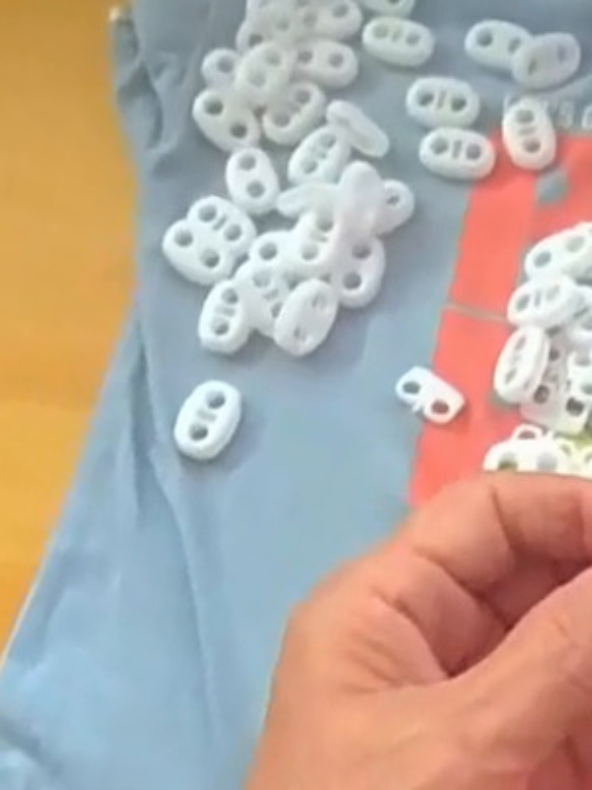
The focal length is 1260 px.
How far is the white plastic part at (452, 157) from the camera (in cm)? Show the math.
Opposite edges: (418, 146), (496, 158)
Real size ≈ 2.3 cm
Apparent size = √((496 - 418)² + (158 - 146)²) = 79 px
Depth = focal length · real size / apparent size = 1260 · 2.3 / 79 = 36.7 cm
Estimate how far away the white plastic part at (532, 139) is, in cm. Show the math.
Opposite edges: (529, 96), (529, 170)
Real size ≈ 2.2 cm
Apparent size = 170 - 96 = 74 px
Depth = focal length · real size / apparent size = 1260 · 2.2 / 74 = 37.5 cm
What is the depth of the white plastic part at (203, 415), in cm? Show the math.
Opposite edges: (207, 381), (207, 461)
Real size ≈ 2.2 cm
Apparent size = 461 - 381 = 80 px
Depth = focal length · real size / apparent size = 1260 · 2.2 / 80 = 34.6 cm
